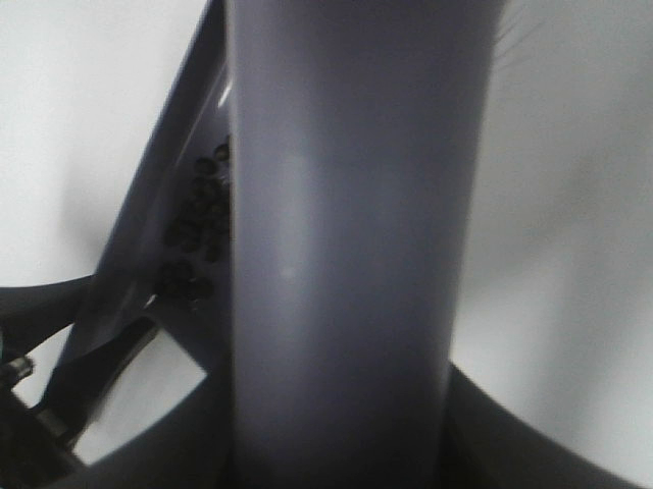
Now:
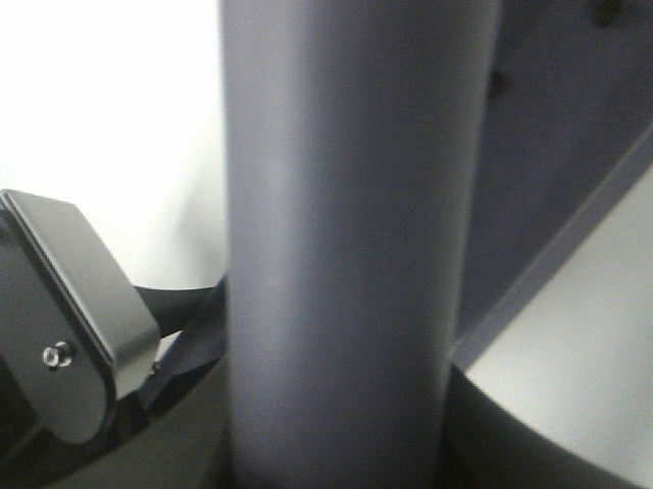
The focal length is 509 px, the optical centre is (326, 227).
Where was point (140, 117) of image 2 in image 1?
[4, 119]
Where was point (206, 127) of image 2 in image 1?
[68, 117]
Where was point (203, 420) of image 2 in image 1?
on the gripper
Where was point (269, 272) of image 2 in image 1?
moved
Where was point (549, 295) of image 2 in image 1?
hidden
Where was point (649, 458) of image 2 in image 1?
[520, 351]
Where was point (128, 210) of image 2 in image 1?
[15, 217]
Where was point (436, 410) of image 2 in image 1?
on the gripper
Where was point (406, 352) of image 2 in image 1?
on the gripper
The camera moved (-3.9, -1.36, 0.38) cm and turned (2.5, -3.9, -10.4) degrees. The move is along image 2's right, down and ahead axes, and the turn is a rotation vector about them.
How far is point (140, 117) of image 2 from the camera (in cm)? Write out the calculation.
Same point in image 1: (4, 119)
Lens distortion: small
Without the rotation = (4, 119) rotated by (-2.5, 3.9, 10.4) degrees = (75, 95)
Parallax in x = 75 - 140 = -65 px
Pixels from centre = 75 - 326 = -251 px
Depth = (focal length × move right - pixels from centre × move ahead) / parallax = (509 × (-3.9) - (-251) × 0.38) / (-65) = (-1985.1 - (-95.38)) / (-65) = -1889.72 / (-65) = 29.1 cm
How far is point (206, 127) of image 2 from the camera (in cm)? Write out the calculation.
Same point in image 1: (68, 117)
Lens distortion: small
Without the rotation = (68, 117) rotated by (-2.5, 3.9, 10.4) degrees = (133, 103)
Parallax in x = 133 - 206 = -73 px
Pixels from centre = 133 - 326 = -193 px
Depth = (focal length × move right - pixels from centre × move ahead) / parallax = (509 × (-3.9) - (-193) × 0.38) / (-73) = (-1985.1 - (-73.34)) / (-73) = -1911.76 / (-73) = 26.2 cm
